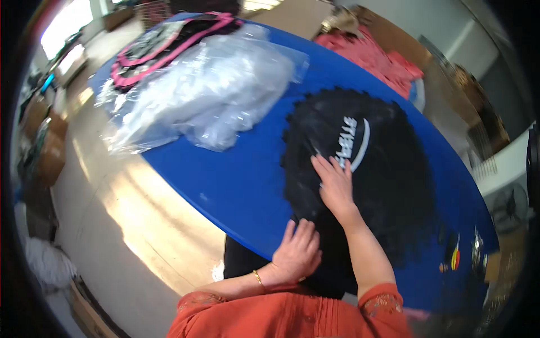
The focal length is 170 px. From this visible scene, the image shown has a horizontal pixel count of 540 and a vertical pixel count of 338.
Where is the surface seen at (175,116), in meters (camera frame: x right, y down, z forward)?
(-0.287, -0.145, 0.419)

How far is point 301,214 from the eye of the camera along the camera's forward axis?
43.6cm

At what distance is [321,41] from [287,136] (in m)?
1.28

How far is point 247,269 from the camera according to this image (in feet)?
1.56

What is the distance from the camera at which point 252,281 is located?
0.34m

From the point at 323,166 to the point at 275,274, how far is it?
0.30 metres

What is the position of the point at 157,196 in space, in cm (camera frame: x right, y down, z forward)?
(-90.8, 22.0, 108.8)

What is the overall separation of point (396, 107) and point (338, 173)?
53.9 cm

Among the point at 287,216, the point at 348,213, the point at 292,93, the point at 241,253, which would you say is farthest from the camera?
the point at 292,93

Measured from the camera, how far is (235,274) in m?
0.48

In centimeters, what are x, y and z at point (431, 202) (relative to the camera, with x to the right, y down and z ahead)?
(67.6, 15.2, 51.6)

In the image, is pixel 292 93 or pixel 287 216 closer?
pixel 287 216

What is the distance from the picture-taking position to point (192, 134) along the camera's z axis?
45.2cm

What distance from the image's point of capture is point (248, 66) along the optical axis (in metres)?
0.46

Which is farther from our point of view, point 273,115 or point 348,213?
point 273,115

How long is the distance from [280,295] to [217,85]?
54.7cm

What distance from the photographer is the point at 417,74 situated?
126.7cm

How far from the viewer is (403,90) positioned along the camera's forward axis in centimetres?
119.2

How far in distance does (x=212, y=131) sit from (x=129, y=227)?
1.24 metres

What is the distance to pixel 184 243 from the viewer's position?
3.229ft

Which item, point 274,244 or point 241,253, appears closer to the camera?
point 274,244

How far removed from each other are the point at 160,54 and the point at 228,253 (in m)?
0.83

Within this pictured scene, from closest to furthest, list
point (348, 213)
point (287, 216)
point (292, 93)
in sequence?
point (348, 213)
point (287, 216)
point (292, 93)
